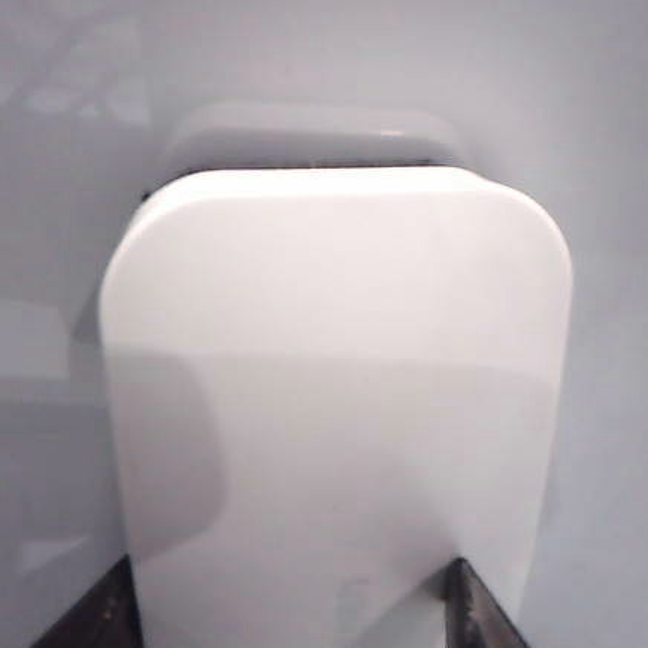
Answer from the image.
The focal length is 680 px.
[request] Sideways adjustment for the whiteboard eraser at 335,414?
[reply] right by 0.5 cm
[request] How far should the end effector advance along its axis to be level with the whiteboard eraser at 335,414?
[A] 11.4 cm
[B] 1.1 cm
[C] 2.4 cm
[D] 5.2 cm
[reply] B
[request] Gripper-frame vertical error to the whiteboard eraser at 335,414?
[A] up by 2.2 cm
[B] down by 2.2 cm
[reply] A
